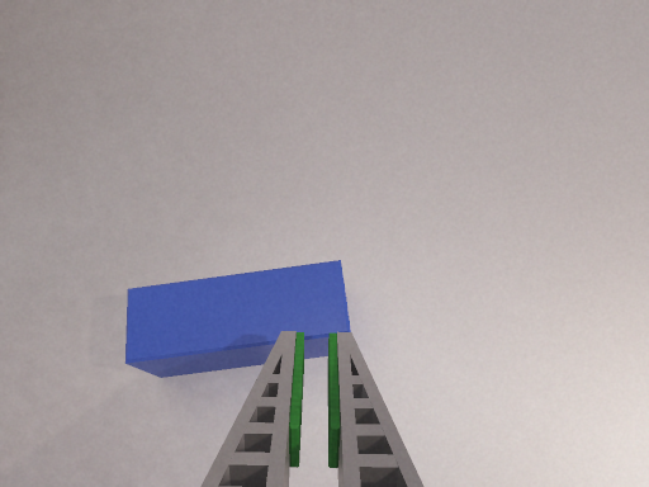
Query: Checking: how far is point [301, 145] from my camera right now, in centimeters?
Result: 20.8 centimeters
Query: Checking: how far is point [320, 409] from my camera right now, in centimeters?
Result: 17.0 centimeters
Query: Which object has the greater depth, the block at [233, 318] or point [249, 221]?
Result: Point [249, 221]
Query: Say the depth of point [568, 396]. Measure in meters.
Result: 0.165 meters
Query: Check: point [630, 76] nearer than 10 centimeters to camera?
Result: No
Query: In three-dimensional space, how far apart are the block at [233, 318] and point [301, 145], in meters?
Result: 0.084 meters
